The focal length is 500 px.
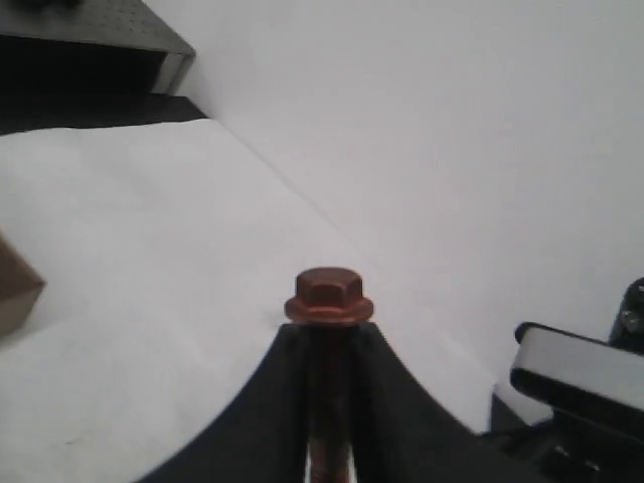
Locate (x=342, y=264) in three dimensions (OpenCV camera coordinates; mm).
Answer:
(27, 59, 667)

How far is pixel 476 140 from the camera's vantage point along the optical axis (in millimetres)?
606

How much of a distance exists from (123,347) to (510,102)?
0.48 m

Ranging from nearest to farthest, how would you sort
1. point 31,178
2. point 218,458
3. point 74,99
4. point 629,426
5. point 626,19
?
1. point 218,458
2. point 629,426
3. point 31,178
4. point 626,19
5. point 74,99

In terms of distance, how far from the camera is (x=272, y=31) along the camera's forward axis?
68.1cm

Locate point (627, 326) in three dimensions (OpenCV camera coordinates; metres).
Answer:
(0.137, 0.048, 0.226)

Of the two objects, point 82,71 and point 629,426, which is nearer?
point 629,426

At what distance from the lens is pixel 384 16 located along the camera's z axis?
0.61m

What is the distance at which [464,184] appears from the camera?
62.4cm

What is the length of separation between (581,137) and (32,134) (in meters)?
0.57

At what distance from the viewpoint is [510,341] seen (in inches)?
25.68

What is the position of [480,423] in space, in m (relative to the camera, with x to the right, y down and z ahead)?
(0.188, 0.242, 0.596)

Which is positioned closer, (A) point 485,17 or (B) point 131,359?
(B) point 131,359

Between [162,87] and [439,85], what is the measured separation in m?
0.39

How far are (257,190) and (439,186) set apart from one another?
0.24 metres

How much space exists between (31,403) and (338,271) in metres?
0.28

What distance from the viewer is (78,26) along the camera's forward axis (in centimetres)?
57.1

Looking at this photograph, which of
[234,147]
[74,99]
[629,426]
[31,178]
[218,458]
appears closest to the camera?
[218,458]

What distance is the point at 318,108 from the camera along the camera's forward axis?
67.9 centimetres

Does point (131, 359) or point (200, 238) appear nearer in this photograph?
point (131, 359)

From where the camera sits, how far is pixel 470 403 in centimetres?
61.4

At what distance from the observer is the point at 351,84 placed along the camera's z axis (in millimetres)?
652

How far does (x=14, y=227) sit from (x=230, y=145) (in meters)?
0.36
